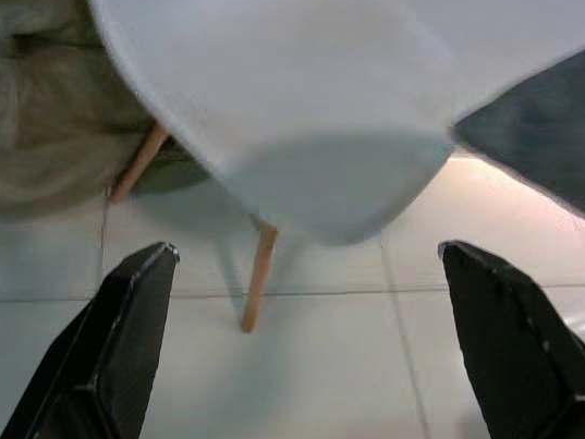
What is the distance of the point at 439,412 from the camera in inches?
31.26

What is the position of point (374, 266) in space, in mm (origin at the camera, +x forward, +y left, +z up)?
(900, -161, -92)

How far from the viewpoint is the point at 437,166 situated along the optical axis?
506 millimetres

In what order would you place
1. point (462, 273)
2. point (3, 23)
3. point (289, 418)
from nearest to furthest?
point (462, 273)
point (3, 23)
point (289, 418)

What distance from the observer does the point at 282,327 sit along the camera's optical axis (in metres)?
0.799

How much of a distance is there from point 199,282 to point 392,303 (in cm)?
36.6

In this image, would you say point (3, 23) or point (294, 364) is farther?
point (294, 364)

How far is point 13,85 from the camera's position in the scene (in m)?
0.528

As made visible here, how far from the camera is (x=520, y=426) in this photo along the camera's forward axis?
0.258 ft

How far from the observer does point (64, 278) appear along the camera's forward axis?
782 mm

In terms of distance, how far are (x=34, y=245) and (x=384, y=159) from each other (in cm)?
65.5

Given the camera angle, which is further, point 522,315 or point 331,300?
point 331,300

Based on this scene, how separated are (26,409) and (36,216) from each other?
86.6 centimetres

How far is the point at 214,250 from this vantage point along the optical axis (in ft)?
2.771

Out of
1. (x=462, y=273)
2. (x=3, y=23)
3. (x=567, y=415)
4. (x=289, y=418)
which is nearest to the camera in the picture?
(x=567, y=415)

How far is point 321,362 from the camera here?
2.589 feet

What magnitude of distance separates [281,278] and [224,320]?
13.0cm

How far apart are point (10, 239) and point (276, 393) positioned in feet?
1.796

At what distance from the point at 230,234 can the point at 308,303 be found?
0.198 meters

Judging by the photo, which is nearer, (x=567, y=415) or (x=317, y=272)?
(x=567, y=415)

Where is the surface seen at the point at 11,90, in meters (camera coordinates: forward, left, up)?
(0.530, 0.340, 0.156)

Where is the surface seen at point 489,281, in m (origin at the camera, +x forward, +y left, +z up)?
(0.090, -0.039, -0.012)

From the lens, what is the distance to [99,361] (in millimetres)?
70
